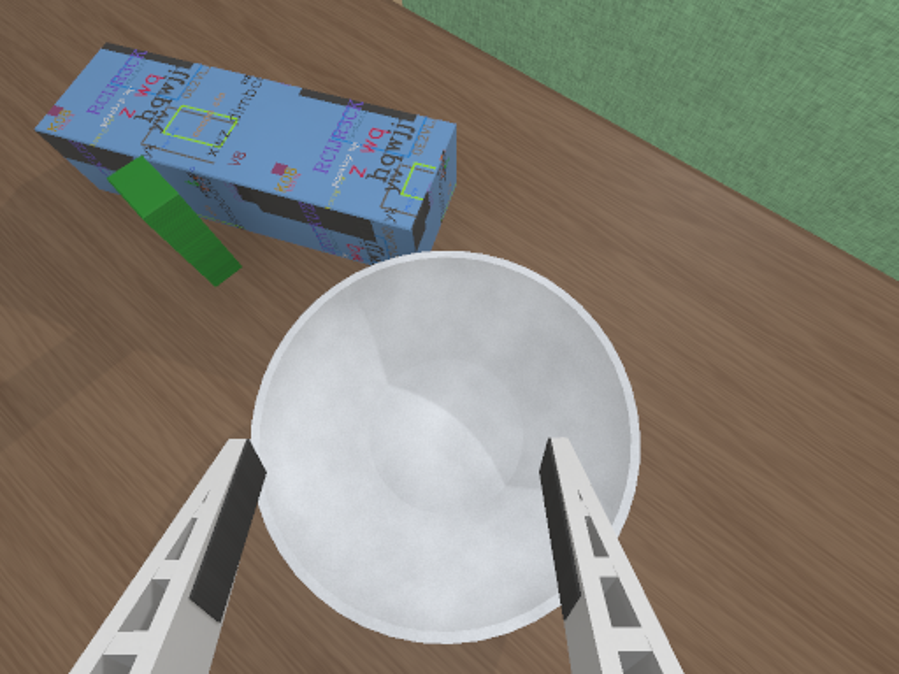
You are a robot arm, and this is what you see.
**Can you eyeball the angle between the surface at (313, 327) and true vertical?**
33 degrees

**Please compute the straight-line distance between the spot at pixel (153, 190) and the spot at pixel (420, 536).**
188 mm

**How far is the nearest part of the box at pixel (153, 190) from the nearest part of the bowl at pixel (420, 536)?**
70 mm

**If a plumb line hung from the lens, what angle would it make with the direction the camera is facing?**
21 degrees

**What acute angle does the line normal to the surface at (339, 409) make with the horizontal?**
54 degrees

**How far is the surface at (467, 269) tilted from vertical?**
32 degrees

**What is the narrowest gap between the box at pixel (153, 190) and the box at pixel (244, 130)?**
8 mm

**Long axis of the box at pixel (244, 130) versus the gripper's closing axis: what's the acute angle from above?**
18 degrees

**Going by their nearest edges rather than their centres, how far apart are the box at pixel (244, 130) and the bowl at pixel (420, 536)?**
8 mm

